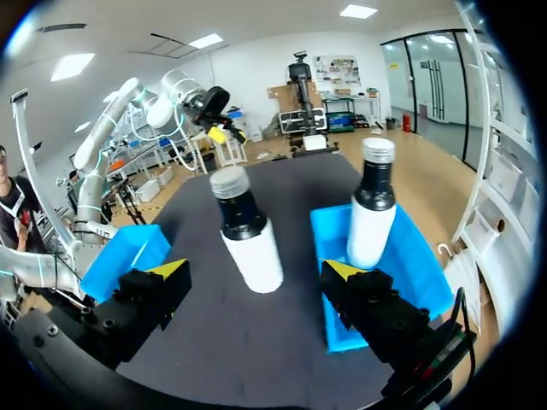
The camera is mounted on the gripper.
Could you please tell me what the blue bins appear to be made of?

They look like plastic.

Depth reading at pixel (355, 118) in millimetres? Number only.

3520

Is the camera closer to pixel (253, 173) than to pixel (349, 190)?

No.

is the camera less than 300 mm away from the table bottle located at (247, 234)

Yes.

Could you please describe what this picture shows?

A wide-angle view of a lab-like room shows a dark tabletop with two black-and-white bottles, one of them in a blue bin, along with black grippers in front and white robot arms on the left.

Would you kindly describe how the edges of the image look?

The view is strongly curved like a fisheye lens, with dark corners around the edges.

I want to know how far the binned bottle located at (369, 218) is from the camera. (Unit: millimetres) Number only.

201

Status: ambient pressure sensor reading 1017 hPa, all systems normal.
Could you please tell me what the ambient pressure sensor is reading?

The ambient pressure sensor is reading 1017 hPa.

